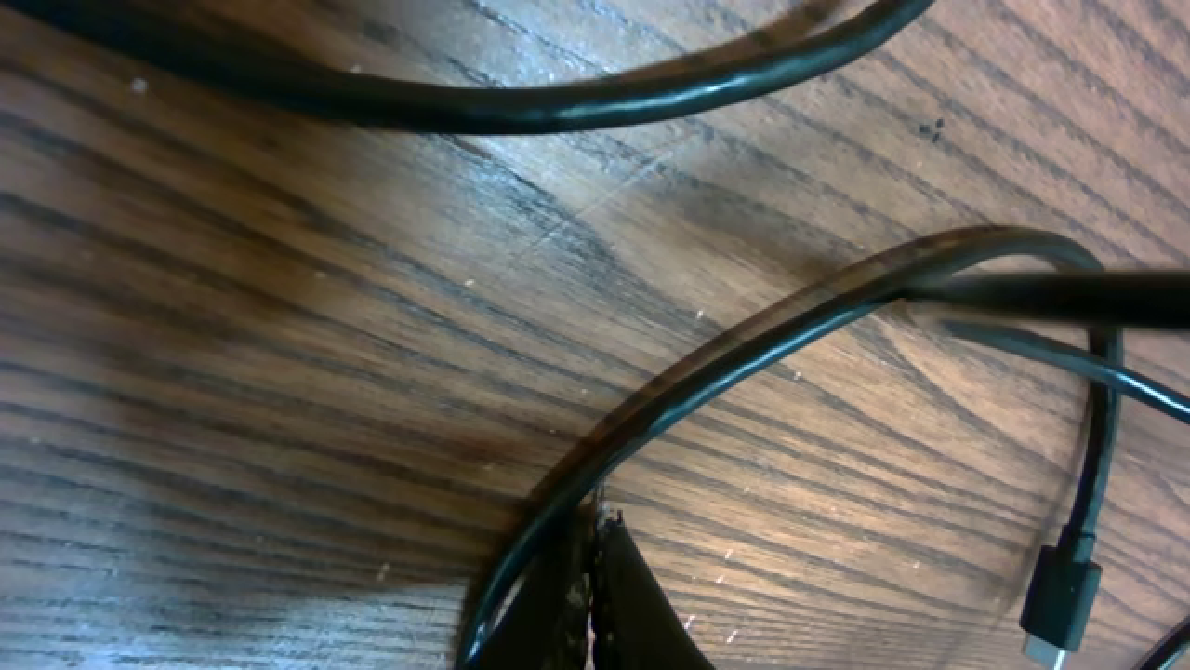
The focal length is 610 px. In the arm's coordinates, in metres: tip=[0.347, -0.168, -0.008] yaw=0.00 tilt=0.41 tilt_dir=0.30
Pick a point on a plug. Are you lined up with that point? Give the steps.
Plug: at (1055, 615)
Spot straight below the gripper: (585, 541)
Offset right in the picture ~ 0.122 m
Offset up in the picture ~ -0.049 m
Picture right, in the arm's axes = (cos(yaw), sin(yaw)) = (cos(0.00), sin(0.00)) = (1.000, 0.000)
Picture up, in the arm's axes = (-sin(yaw), cos(yaw)) = (0.000, 1.000)
Move = offset right * picture right + offset up * picture up = 0.122 * (1.000, 0.000) + (-0.049) * (0.000, 1.000) = (0.122, -0.049) m
New position = tip + move = (0.347, -0.168) + (0.122, -0.049) = (0.469, -0.217) m
Length of the move = sqrt(0.122**2 + (-0.049)**2) = 0.131 m
Lined up (within 0.02 m)? 0.131 >= 0.02, so no
